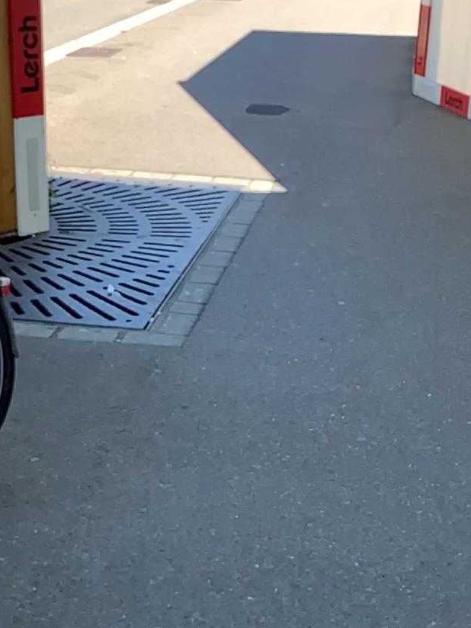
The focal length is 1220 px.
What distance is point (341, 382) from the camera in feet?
11.9

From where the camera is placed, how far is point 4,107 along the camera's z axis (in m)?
4.95

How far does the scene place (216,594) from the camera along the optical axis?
257 cm

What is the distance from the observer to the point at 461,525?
2.84m

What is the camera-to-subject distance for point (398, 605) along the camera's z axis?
2.53 m

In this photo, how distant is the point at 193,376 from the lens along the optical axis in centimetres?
366

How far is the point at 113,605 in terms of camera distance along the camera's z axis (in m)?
2.52

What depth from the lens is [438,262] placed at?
472 centimetres
